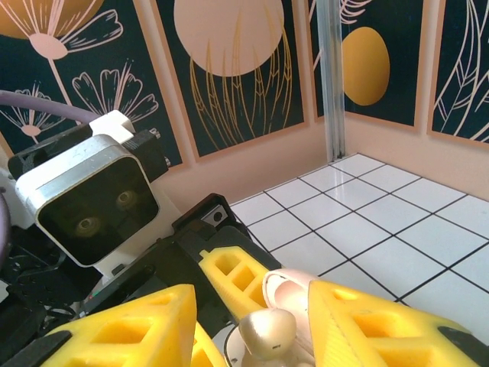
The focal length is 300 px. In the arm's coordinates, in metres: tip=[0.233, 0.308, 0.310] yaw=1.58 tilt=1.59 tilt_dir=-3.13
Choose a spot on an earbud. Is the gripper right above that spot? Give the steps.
Earbud: at (267, 333)
Where the gripper would land: (255, 316)
Gap right in the picture ≈ 0.003 m
Gap up in the picture ≈ -0.006 m
Picture right, in the arm's axes = (cos(yaw), sin(yaw)) = (cos(1.58), sin(1.58)) = (-0.009, 1.000)
Picture up, in the arm's axes = (-sin(yaw), cos(yaw)) = (-1.000, -0.009)
Move = gap right * picture right + gap up * picture up = 0.003 * (-0.009, 1.000) + (-0.006) * (-1.000, -0.009) = (0.006, 0.003) m
New position = tip + move = (0.233, 0.308) + (0.006, 0.003) = (0.239, 0.311) m
Length of the move = sqrt(0.006^2 + 0.003^2) = 0.007 m
Lined up (within 0.02 m)? 0.007 < 0.02, so yes
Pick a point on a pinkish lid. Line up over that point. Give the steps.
Pinkish lid: at (295, 290)
Where the gripper would land: (255, 316)
Gap right in the picture ≈ 0.014 m
Gap up in the picture ≈ 0.010 m
Picture right, in the arm's axes = (cos(yaw), sin(yaw)) = (cos(1.58), sin(1.58)) = (-0.009, 1.000)
Picture up, in the arm's axes = (-sin(yaw), cos(yaw)) = (-1.000, -0.009)
Move = gap right * picture right + gap up * picture up = 0.014 * (-0.009, 1.000) + 0.010 * (-1.000, -0.009) = (-0.010, 0.014) m
New position = tip + move = (0.233, 0.308) + (-0.010, 0.014) = (0.223, 0.322) m
Length of the move = sqrt((-0.010)^2 + 0.014^2) = 0.017 m
Already lined up (within 0.02 m)? 0.017 < 0.02, so yes
